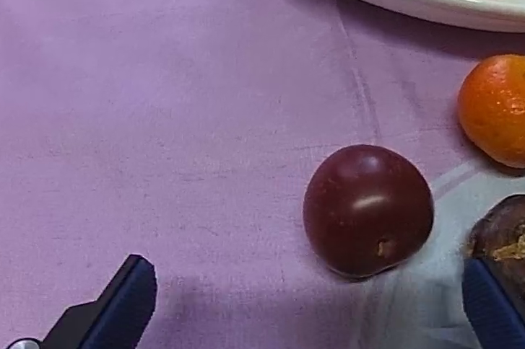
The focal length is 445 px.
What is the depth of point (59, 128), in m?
0.172
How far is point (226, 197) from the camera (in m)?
0.154
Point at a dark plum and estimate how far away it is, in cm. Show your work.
Location: (367, 210)
Opposite edges: (308, 240), (424, 177)
Size in pixels = √((424 - 308)² + (240 - 177)²) = 132 px
Real size ≈ 3.7 cm
Distance from the camera = focal length · real size / size in pixels = 445 · 3.7 / 132 = 12.5 cm
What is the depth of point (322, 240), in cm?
12.1
